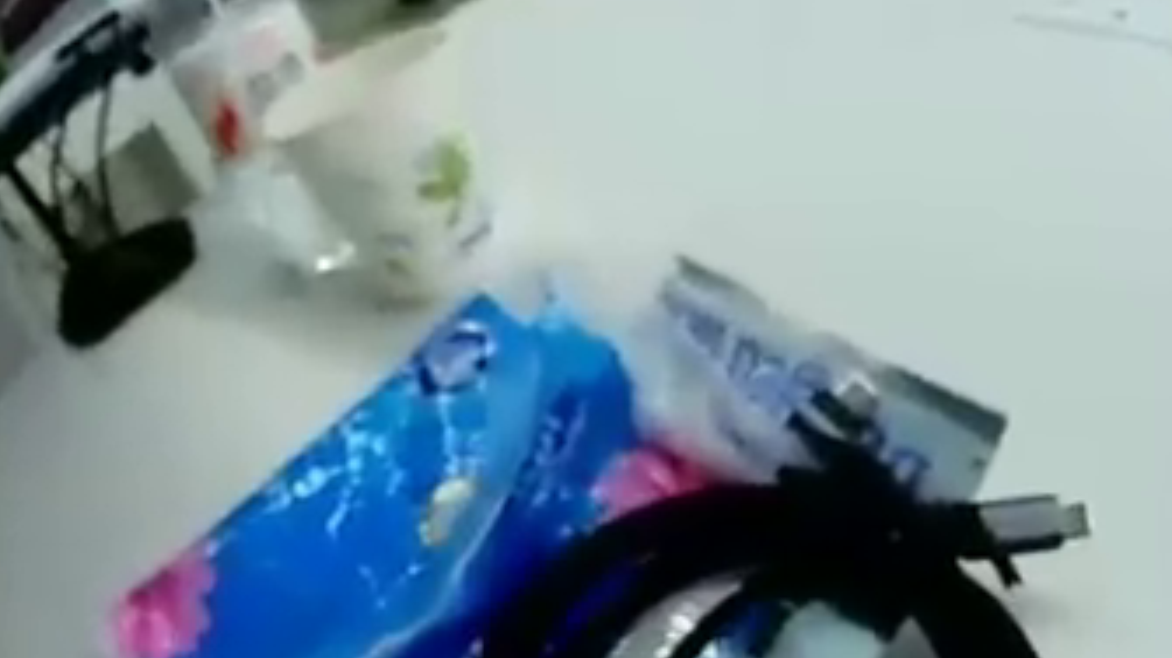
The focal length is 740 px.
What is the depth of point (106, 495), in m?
0.26
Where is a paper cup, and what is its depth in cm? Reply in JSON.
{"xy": [369, 134], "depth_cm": 20.2}
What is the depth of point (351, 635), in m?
0.13
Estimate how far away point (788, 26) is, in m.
0.33
